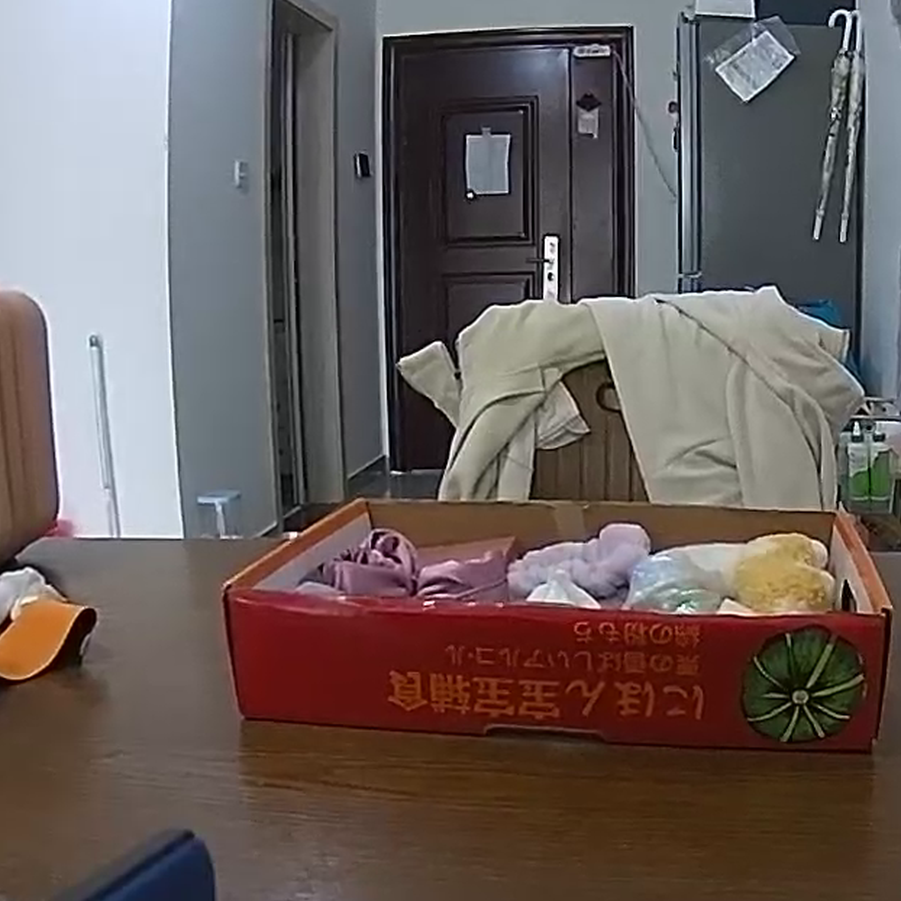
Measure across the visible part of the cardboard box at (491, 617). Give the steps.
True span ~ 31.7 cm
Edges: (225, 606), (888, 634)
Span in the image = sqrt((888 - 225)**2 + (634 - 606)**2) = 664 px
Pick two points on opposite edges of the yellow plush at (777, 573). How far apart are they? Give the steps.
True span ~ 5.8 cm
Edges: (733, 573), (830, 573)
Span in the image = 830 - 733 = 97 px
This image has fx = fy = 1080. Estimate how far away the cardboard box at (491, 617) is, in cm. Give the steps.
Depth = focal length * true span / span in the image = 1080 * 31.7 / 664 = 51.6 cm
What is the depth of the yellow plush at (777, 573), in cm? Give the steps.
Depth = focal length * true span / span in the image = 1080 * 5.8 / 97 = 64.6 cm
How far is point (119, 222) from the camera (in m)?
2.758
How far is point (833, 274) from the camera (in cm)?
308.5
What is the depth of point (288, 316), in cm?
403.3
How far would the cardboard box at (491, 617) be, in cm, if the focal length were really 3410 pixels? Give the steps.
Depth = focal length * true span / span in the image = 3410 * 31.7 / 664 = 162.8 cm
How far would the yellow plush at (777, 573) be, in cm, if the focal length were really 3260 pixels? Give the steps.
Depth = focal length * true span / span in the image = 3260 * 5.8 / 97 = 194.9 cm
